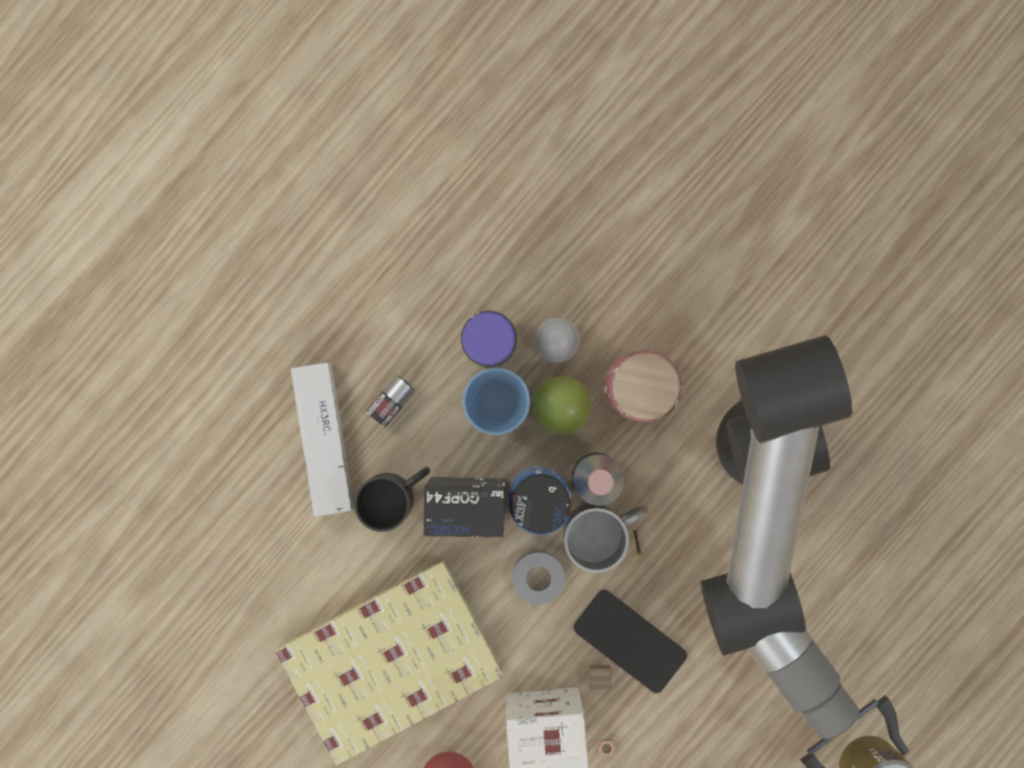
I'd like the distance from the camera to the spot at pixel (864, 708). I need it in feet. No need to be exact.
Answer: 6 ft
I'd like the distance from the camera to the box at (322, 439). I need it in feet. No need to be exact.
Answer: 7 ft
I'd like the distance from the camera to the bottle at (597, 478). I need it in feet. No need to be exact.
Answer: 6 ft
